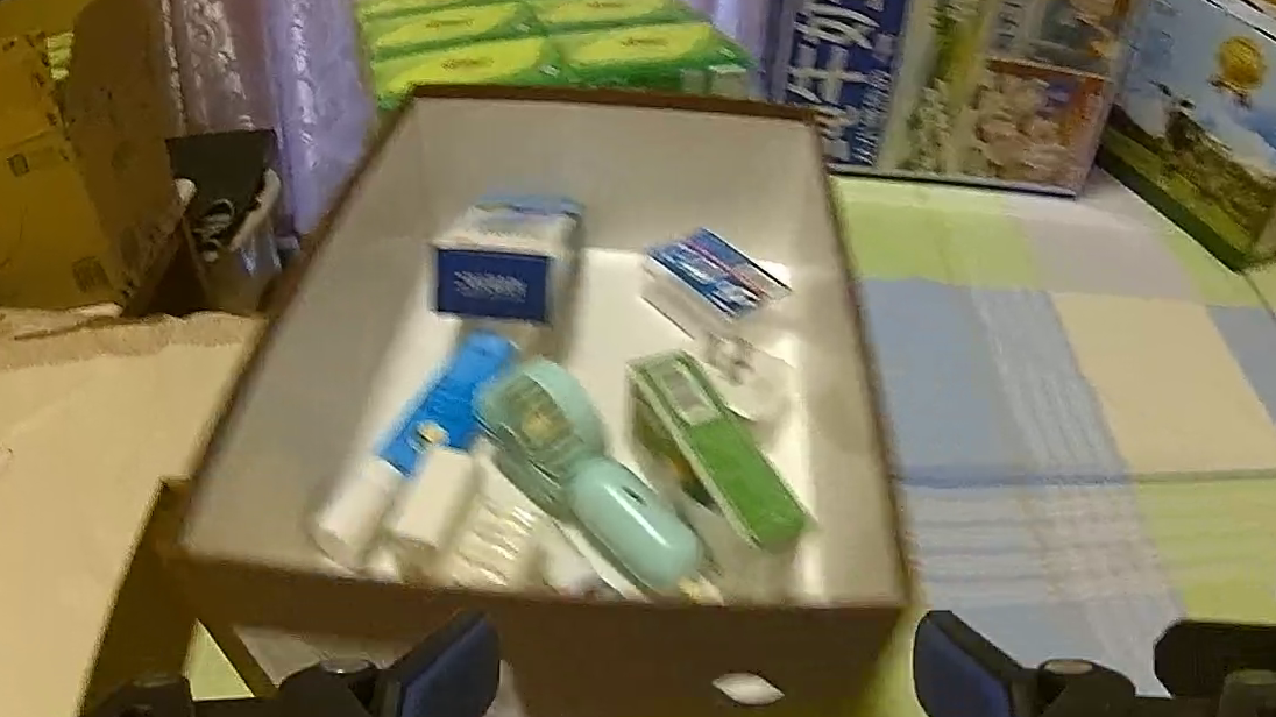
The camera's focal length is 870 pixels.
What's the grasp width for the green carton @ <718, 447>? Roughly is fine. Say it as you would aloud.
four centimetres
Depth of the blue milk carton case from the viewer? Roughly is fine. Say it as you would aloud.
fifty-seven centimetres
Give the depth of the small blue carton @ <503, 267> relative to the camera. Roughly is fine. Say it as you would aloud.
forty-three centimetres
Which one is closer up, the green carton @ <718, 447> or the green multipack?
the green carton
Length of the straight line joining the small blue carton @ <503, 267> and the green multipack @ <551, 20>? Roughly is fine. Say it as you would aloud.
twenty-eight centimetres
